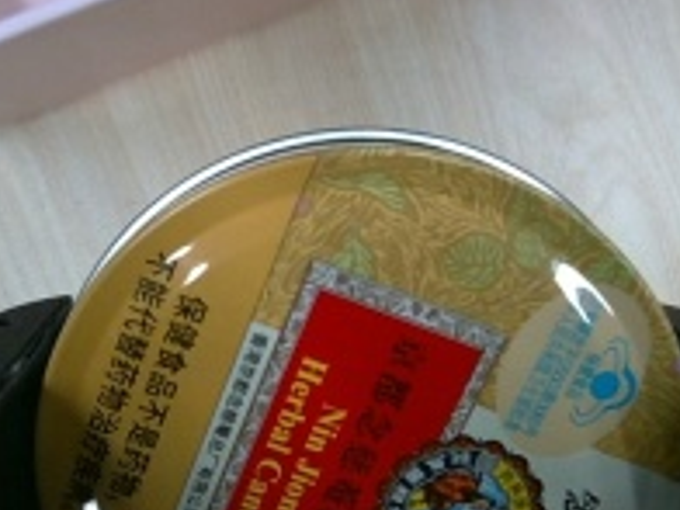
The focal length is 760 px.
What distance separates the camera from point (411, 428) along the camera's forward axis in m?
0.067

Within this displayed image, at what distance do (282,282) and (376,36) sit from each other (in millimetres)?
199

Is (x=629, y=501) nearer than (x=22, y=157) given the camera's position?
Yes

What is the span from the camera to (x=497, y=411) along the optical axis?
0.068 metres

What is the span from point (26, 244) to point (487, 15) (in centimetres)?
16.9

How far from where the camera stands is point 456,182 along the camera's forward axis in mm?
65

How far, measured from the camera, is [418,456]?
0.068m

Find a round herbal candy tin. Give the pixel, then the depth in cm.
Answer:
[366, 431], 6.7 cm

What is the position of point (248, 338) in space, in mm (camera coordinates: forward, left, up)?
(65, 8, -7)

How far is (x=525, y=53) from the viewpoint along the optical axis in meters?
0.256

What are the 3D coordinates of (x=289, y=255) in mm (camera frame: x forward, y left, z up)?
(64, 4, 0)

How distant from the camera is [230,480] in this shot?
6.8cm

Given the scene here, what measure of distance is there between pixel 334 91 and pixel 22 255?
117mm

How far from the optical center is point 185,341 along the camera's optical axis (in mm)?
65

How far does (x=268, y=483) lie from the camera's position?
68 mm
